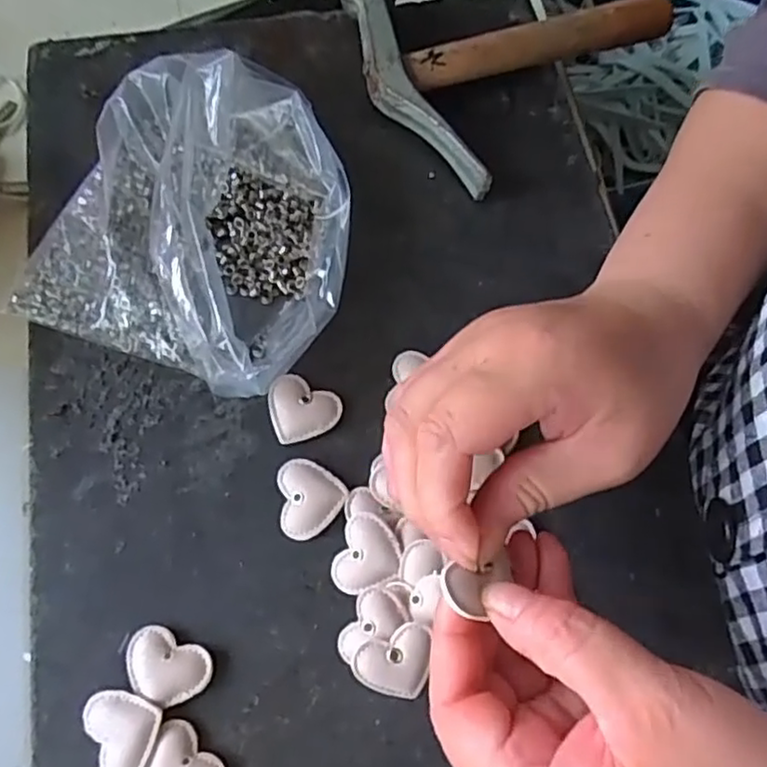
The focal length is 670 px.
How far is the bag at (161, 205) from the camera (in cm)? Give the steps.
Edge pixels: (283, 80), (145, 360)
True span ≈ 14.8 cm
Span in pixels = sqrt((283 - 145)^2 + (360 - 80)^2) = 312 px
Distance from the camera = focal length * true span / span in pixels = 670 * 14.8 / 312 = 31.8 cm
